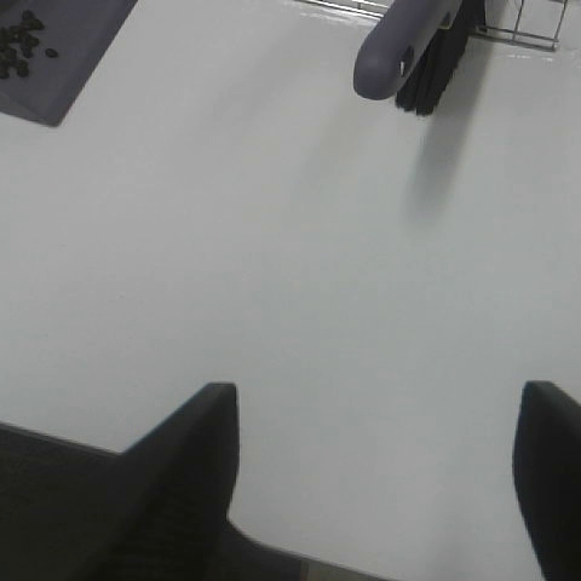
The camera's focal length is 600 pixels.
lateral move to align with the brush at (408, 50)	Right: 0.022m
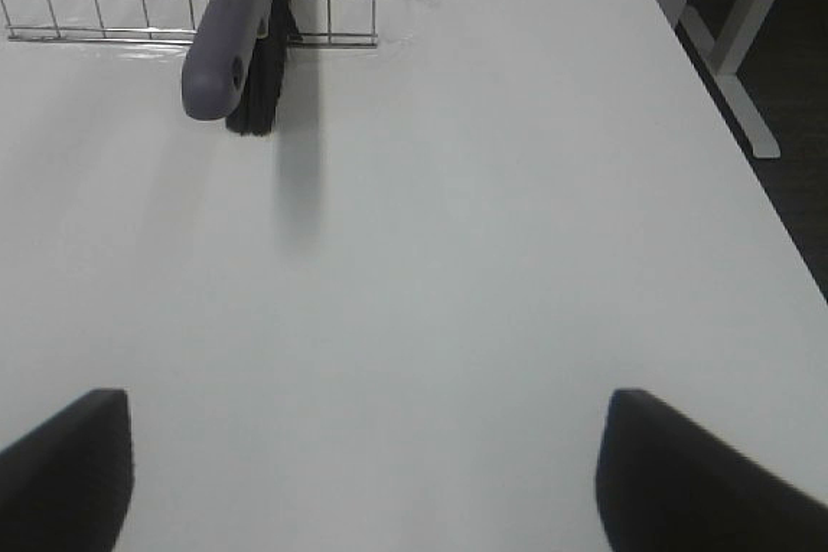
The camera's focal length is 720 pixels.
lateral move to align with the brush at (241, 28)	Left: 0.060m
